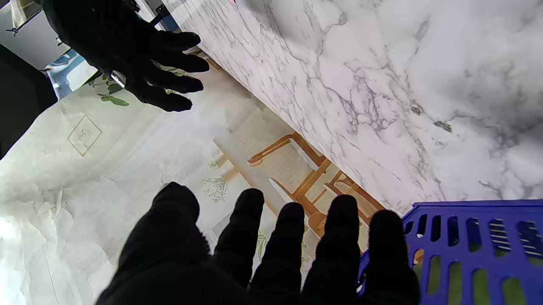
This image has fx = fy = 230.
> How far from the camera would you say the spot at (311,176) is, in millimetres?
642 mm
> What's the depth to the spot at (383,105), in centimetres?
23.1 cm
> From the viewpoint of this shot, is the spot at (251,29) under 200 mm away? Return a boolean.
False
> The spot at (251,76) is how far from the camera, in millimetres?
552 mm
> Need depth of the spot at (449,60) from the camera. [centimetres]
14.5 cm
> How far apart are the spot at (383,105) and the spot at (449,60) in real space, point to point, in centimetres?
8.6 cm
